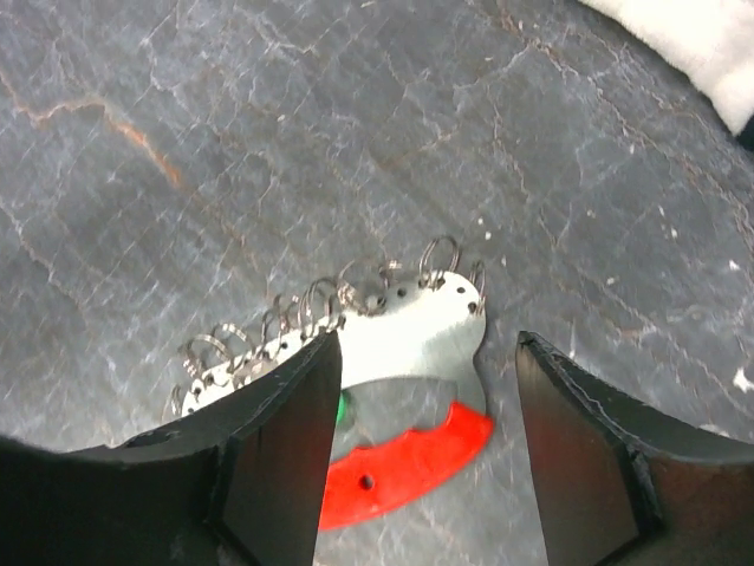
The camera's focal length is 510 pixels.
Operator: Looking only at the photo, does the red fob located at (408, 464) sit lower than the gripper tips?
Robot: yes
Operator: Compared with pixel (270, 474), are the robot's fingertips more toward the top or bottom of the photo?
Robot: top
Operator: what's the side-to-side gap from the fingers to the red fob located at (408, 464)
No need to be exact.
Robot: left by 0.01m
